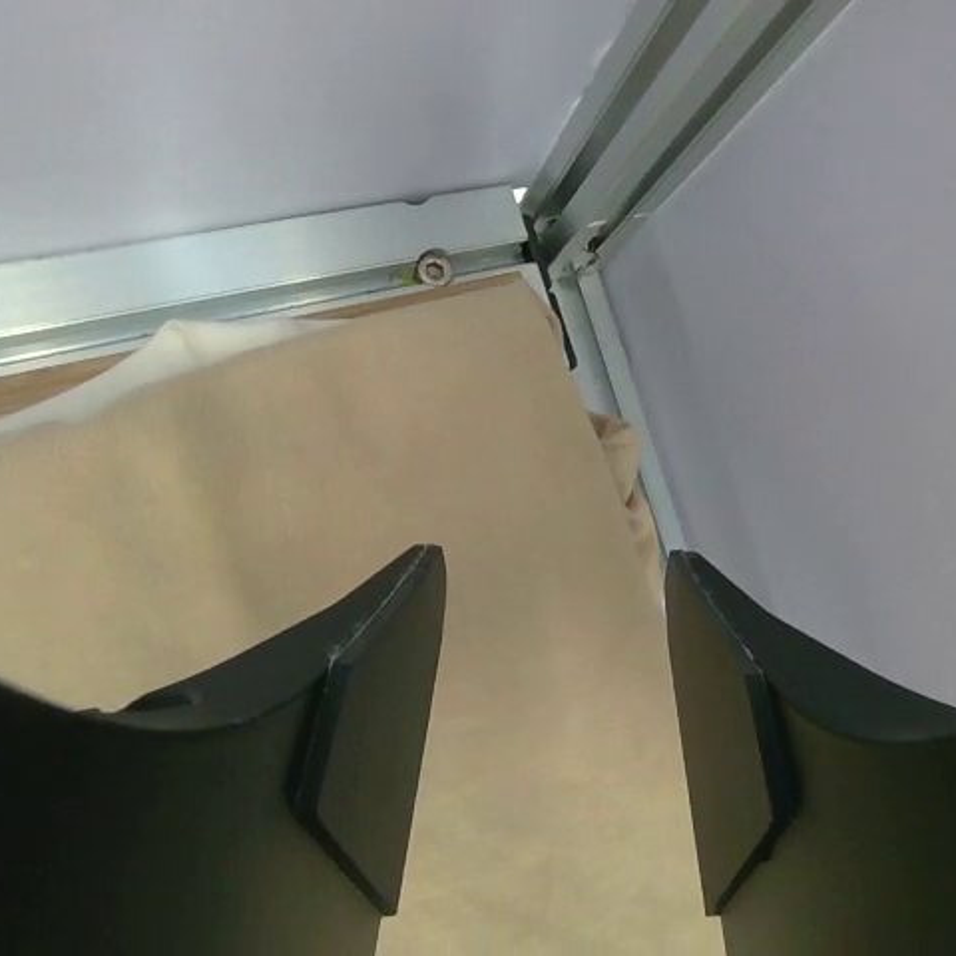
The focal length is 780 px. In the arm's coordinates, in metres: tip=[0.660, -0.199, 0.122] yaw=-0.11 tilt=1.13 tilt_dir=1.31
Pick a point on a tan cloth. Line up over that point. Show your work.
Tan cloth: pixel (112, 552)
Going straight down, the gripper lands at: (473, 598)
Gap right in the image: about -0.091 m
Gap up in the image: about 0.008 m
Image right, in the arm's axes = (cos(yaw), sin(yaw)) = (cos(-0.11), sin(-0.11)) = (0.994, -0.110)
Image up, in the arm's axes = (-sin(yaw), cos(yaw)) = (0.110, 0.994)
Move = gap right * image right + gap up * image up = -0.091 * (0.994, -0.110) + 0.008 * (0.110, 0.994) = (-0.090, 0.018) m
New position = tip + move = (0.660, -0.199) + (-0.090, 0.018) = (0.570, -0.181) m
Distance to move = sqrt((-0.090)^2 + 0.018^2) = 0.092 m
Lined up before moving (within 0.02 m)? 0.092 >= 0.02, so no
